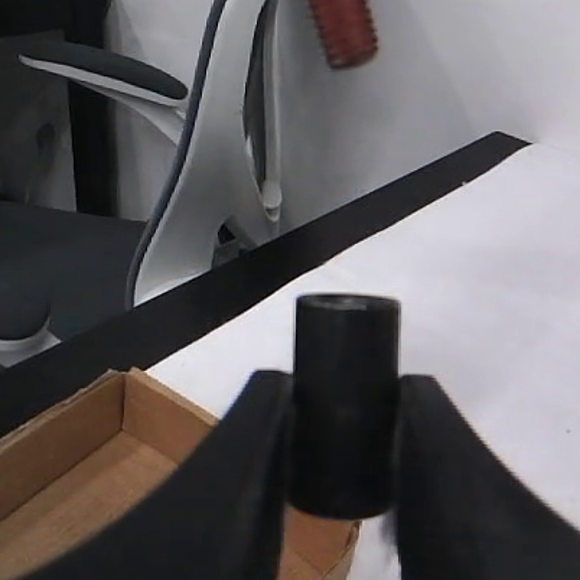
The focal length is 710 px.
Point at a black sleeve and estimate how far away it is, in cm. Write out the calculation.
Location: (346, 391)
Endpoints: (341, 518), (348, 293)
Span in pixels = √((348 − 341)² + (518 − 293)²) = 225 px
Physical span ≈ 3.3 cm
Distance from the camera = focal length × physical span / span in pixels = 710 × 3.3 / 225 = 10.4 cm
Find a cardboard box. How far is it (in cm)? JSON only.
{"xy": [9, 476], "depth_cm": 33.7}
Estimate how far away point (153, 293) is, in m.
0.683
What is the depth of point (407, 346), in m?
0.475
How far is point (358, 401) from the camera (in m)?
0.105
